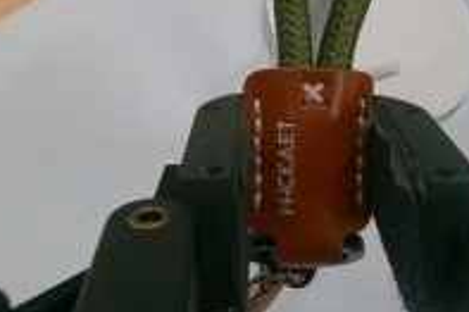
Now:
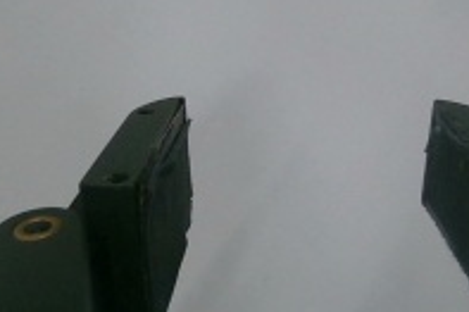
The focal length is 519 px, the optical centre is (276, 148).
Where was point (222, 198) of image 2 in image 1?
out of view
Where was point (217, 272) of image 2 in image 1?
out of view
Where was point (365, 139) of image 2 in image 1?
out of view
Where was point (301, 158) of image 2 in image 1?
out of view
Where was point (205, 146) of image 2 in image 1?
out of view
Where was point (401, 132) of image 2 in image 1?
out of view
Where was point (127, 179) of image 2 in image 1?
on the gripper
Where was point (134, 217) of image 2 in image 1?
on the gripper
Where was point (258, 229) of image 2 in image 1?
out of view
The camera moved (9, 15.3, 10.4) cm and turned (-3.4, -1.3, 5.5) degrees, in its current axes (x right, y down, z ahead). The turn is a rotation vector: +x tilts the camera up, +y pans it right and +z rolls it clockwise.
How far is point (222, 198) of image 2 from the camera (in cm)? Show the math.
In image 1: out of view, so can't triangulate
Depth by eye ≈ 17.4 cm
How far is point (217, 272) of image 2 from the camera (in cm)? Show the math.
In image 1: out of view, so can't triangulate
Depth by eye ≈ 16.6 cm
